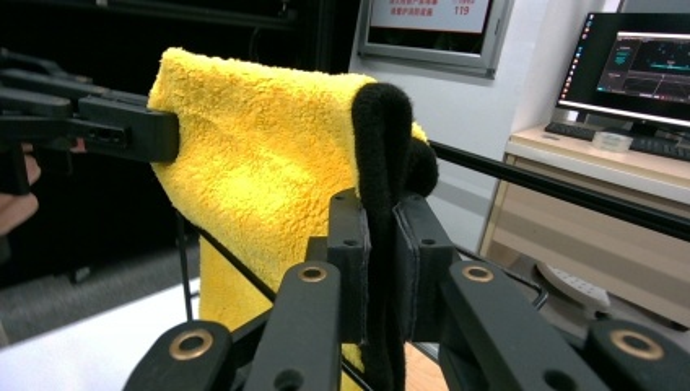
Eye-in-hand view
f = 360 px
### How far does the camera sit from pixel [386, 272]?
4 in

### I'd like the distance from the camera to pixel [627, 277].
43 in

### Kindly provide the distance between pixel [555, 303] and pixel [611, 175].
30 in

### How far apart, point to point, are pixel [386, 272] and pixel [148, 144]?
5 in

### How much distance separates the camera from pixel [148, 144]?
6 in

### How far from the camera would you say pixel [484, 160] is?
39 in

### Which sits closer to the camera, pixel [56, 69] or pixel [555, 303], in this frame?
pixel [56, 69]

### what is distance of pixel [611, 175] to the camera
40 in

